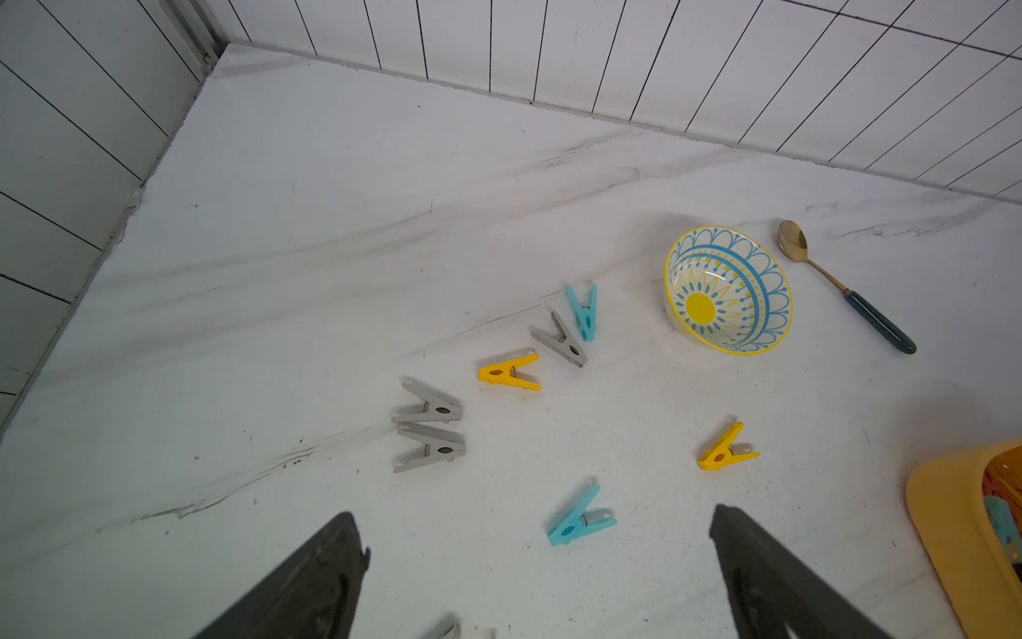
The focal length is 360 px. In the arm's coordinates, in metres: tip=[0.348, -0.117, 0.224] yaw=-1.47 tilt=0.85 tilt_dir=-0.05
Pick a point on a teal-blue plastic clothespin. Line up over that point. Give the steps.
Teal-blue plastic clothespin: at (573, 526)
Going straight down, the gripper lands at: (483, 487)
Offset right in the image: about 0.071 m
Offset up in the image: about -0.027 m
Image right, in the arm's axes = (cos(yaw), sin(yaw)) = (cos(-1.47), sin(-1.47)) = (0.101, -0.995)
Image up, in the arm's axes = (-sin(yaw), cos(yaw)) = (0.995, 0.101)
Move = offset right * image right + offset up * image up = 0.071 * (0.101, -0.995) + (-0.027) * (0.995, 0.101) = (-0.020, -0.073) m
Target = tip + move = (0.348, -0.117) + (-0.020, -0.073) = (0.328, -0.190) m
Distance to move = sqrt((-0.020)^2 + (-0.073)^2) = 0.076 m
Lined up before moving (within 0.02 m)? 0.076 >= 0.02, so no
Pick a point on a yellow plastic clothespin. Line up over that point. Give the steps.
Yellow plastic clothespin: at (718, 458)
Going straight down, the gripper lands at: (483, 487)
Offset right in the image: about 0.208 m
Offset up in the image: about 0.021 m
Image right, in the arm's axes = (cos(yaw), sin(yaw)) = (cos(-1.47), sin(-1.47)) = (0.101, -0.995)
Image up, in the arm's axes = (-sin(yaw), cos(yaw)) = (0.995, 0.101)
Move = offset right * image right + offset up * image up = 0.208 * (0.101, -0.995) + 0.021 * (0.995, 0.101) = (0.042, -0.205) m
Target = tip + move = (0.348, -0.117) + (0.042, -0.205) = (0.390, -0.322) m
Distance to move = sqrt(0.042^2 + (-0.205)^2) = 0.209 m
Lined up before moving (within 0.02 m)? 0.209 >= 0.02, so no
